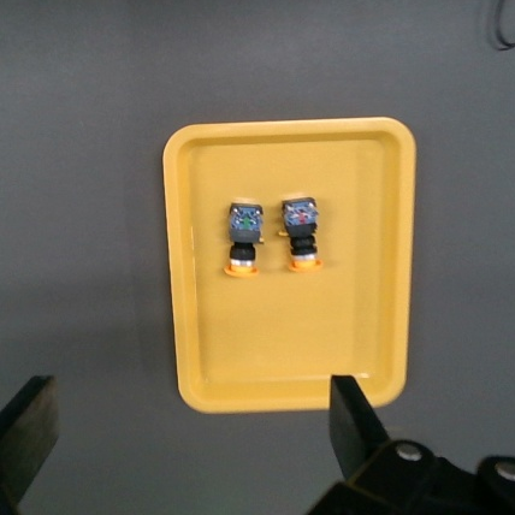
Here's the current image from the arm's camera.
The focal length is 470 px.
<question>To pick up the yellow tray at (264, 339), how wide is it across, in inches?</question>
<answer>10.5 inches</answer>
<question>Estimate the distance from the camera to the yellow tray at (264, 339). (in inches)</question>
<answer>22.2 inches</answer>
